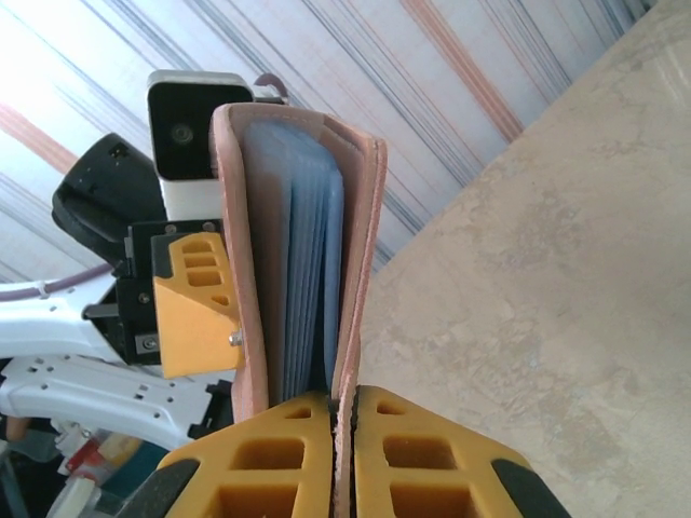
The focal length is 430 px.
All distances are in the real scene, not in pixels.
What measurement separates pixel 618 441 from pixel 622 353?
0.226 feet

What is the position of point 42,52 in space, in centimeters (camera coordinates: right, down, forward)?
(-40.5, -27.6, 56.9)

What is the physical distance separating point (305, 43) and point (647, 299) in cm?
52.9

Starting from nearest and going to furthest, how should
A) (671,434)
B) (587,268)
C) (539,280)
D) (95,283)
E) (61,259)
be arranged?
1. (671,434)
2. (95,283)
3. (587,268)
4. (539,280)
5. (61,259)

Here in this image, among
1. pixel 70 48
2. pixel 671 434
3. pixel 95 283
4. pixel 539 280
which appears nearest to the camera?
pixel 671 434

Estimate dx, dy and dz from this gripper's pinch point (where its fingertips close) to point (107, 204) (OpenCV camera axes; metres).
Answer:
(-0.136, -0.064, 0.149)

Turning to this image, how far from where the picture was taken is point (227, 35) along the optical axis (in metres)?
0.59

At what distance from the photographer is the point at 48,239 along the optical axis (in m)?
0.66

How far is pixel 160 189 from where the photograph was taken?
0.823ft

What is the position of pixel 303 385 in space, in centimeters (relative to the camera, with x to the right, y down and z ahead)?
(-0.8, 2.8, 9.0)

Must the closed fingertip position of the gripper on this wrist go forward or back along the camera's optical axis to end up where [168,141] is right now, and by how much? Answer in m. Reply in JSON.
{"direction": "forward", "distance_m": 0.085}

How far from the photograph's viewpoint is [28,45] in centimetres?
56.5

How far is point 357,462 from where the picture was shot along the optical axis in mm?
63

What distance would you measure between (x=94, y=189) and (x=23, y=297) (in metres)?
0.17

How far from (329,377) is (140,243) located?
0.430 feet

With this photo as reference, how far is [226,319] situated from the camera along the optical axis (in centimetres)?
12.6

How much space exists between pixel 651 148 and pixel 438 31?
344 mm

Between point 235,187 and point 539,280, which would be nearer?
point 235,187

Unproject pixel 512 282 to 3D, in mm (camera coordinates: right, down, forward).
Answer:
(184, 28, 460)

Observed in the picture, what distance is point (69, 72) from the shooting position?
22.92 inches

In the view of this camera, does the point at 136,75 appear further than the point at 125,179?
Yes

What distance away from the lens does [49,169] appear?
62.5cm

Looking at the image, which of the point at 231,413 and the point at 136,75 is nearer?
the point at 231,413

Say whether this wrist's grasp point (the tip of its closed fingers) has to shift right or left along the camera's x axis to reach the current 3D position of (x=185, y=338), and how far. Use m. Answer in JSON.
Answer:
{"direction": "left", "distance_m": 0.051}

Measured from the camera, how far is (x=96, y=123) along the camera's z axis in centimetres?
61.0

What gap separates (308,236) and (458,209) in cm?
59.1

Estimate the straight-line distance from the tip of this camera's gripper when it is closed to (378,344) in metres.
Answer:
0.48
